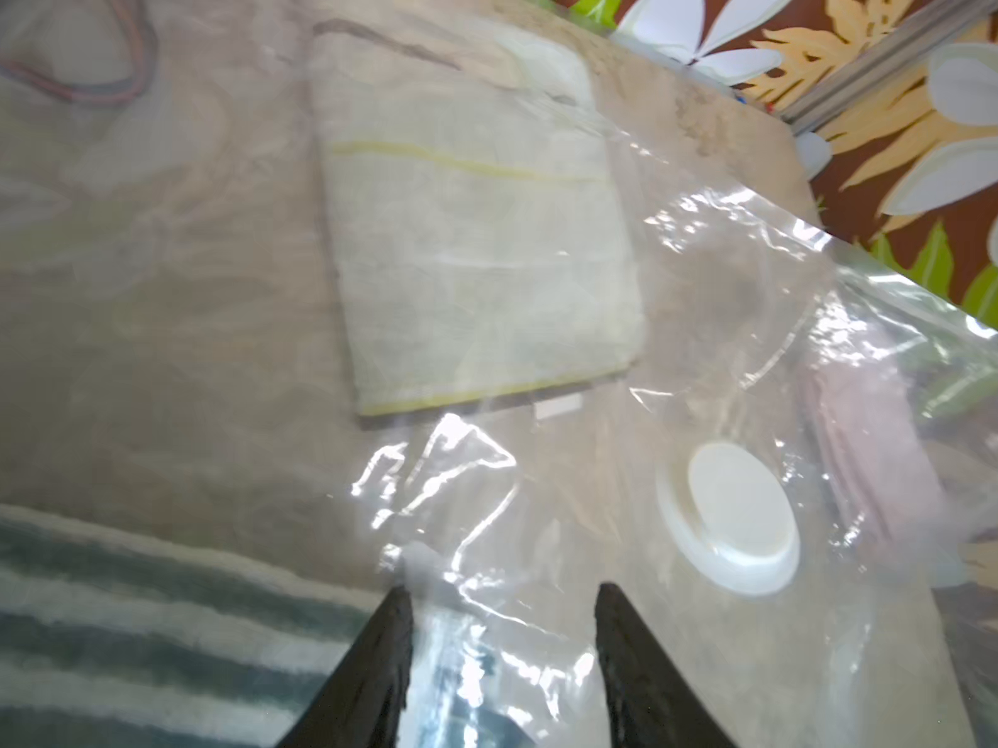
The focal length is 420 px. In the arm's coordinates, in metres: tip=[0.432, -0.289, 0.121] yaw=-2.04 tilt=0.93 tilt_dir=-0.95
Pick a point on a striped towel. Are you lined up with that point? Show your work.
Striped towel: at (93, 637)
Where the gripper would land if it went straight down: (385, 570)
Error right in the image ≈ -0.086 m
Error up in the image ≈ -0.013 m
Image right, in the arm's axes = (cos(yaw), sin(yaw)) = (cos(-2.04), sin(-2.04)) = (-0.452, -0.892)
Image up, in the arm's axes = (-sin(yaw), cos(yaw)) = (0.892, -0.452)
Move = error right × image right + error up × image up = -0.086 × (-0.452, -0.892) + (-0.013) × (0.892, -0.452) = (0.027, 0.083) m
New position = tip + move = (0.432, -0.289) + (0.027, 0.083) = (0.459, -0.206) m
Length of the move = √(0.027² + 0.083²) = 0.087 m
Lined up (within 0.02 m)? 0.087 ≥ 0.02, so no
